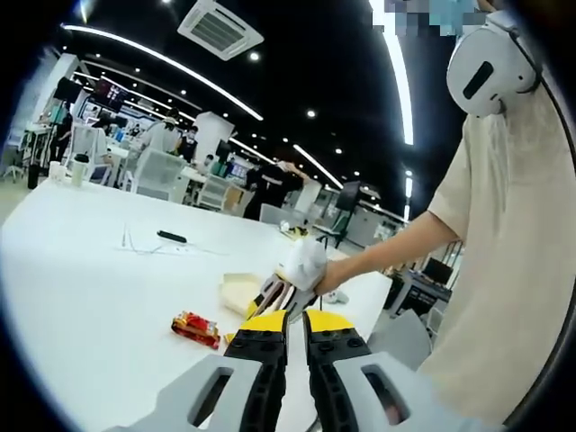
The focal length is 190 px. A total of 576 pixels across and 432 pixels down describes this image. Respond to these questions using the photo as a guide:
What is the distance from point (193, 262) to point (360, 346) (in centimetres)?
58.2

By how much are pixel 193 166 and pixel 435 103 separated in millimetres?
4576

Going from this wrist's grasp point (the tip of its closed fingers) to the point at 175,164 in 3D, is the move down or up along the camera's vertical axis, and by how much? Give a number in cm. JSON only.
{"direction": "up", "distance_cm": 58.5}

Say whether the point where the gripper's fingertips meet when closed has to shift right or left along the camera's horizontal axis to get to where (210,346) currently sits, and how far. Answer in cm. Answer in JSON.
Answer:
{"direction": "left", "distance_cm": 14.9}

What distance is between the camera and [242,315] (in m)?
0.406

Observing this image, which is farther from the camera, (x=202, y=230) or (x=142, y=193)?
(x=142, y=193)

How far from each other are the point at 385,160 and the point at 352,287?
3.952m

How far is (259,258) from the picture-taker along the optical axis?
830mm

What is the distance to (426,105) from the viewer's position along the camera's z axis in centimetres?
171.5

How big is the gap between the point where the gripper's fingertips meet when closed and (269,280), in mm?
223

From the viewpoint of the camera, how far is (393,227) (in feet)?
16.330

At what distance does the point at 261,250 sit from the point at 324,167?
5.042 meters

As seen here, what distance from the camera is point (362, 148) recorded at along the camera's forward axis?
403.1cm

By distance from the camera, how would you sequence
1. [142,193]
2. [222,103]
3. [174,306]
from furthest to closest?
[222,103], [142,193], [174,306]

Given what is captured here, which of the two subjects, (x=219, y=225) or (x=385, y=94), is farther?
(x=385, y=94)

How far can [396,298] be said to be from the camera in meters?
2.675

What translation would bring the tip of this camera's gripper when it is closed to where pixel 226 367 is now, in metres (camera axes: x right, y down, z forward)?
(-0.021, 0.001, -0.076)

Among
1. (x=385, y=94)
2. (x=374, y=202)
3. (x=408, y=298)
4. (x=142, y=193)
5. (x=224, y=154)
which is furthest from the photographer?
(x=374, y=202)

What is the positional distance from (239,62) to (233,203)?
339.5cm

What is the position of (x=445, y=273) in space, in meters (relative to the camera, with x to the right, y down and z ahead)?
(2.894, 1.003, 2.658)

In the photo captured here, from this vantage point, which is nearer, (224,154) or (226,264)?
(226,264)

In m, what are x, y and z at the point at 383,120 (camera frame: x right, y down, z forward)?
(1.563, -1.716, 2.670)

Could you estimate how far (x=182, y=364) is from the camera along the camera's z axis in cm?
19.8

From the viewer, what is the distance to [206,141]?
4.980m

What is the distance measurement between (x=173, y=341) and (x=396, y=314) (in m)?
3.192

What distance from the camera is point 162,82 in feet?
10.609

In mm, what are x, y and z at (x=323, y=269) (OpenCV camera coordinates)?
(47, 75, 282)
